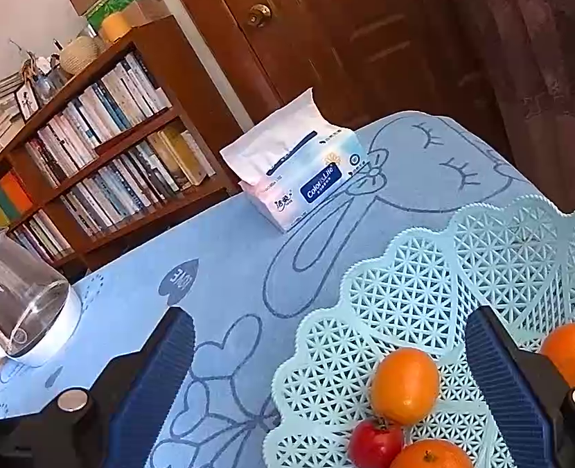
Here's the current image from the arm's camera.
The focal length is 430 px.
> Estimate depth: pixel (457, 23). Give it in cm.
107.1 cm from the camera.
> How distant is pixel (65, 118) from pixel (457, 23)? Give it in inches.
52.9 in or so.
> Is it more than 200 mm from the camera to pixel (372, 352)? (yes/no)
yes
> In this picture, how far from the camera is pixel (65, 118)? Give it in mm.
Close to 1341 mm.
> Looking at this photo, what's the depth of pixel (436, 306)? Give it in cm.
Roughly 25.2 cm.
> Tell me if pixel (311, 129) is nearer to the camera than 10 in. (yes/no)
no
